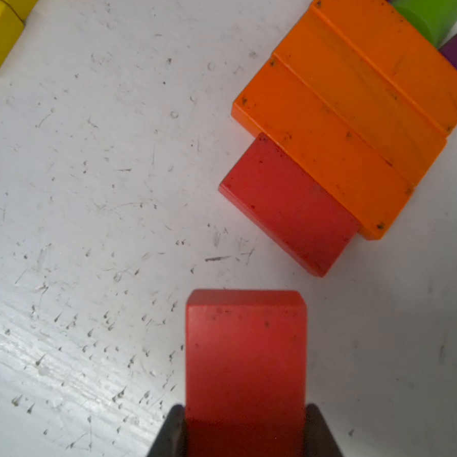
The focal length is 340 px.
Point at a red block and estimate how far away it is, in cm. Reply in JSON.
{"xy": [245, 327], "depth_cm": 8.2}
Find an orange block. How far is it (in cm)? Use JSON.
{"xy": [280, 108], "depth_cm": 15.6}
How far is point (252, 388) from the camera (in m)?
0.083
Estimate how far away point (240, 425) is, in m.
0.083
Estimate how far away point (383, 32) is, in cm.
16.4
